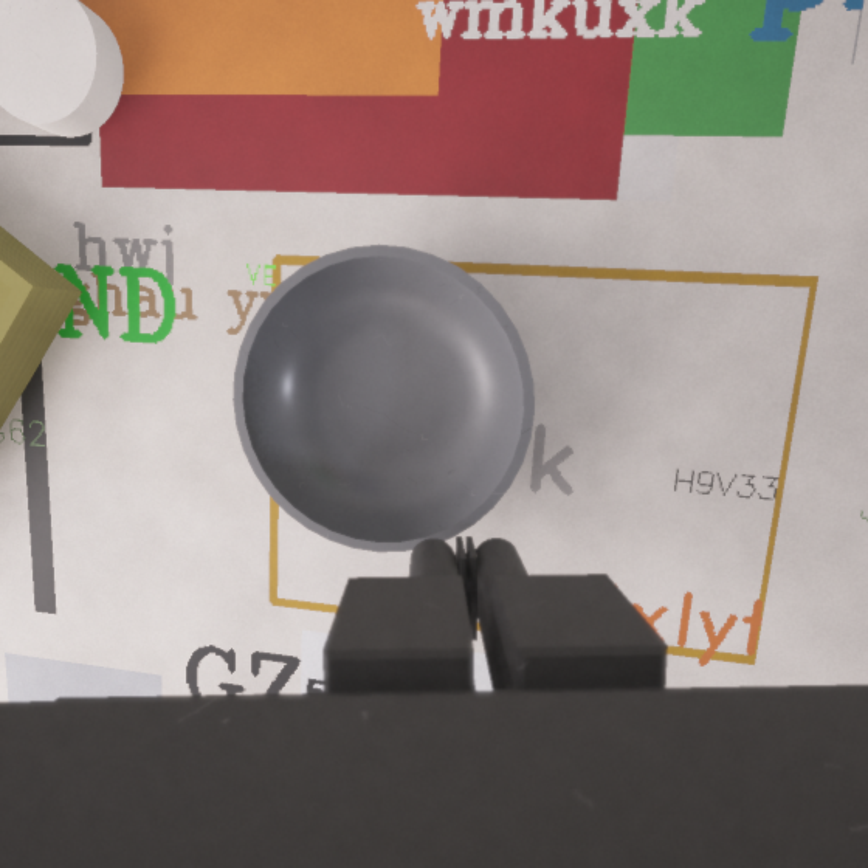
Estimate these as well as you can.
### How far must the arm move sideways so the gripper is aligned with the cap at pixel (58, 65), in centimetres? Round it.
Left by 12 centimetres

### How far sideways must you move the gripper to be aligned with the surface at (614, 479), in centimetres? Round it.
Right by 5 centimetres

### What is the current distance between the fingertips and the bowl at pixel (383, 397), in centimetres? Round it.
Around 6 centimetres

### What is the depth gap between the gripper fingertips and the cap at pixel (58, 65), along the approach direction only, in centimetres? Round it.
Around 3 centimetres

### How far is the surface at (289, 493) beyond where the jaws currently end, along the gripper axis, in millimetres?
Around 15 millimetres

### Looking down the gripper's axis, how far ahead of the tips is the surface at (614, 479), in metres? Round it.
Around 0.02 metres

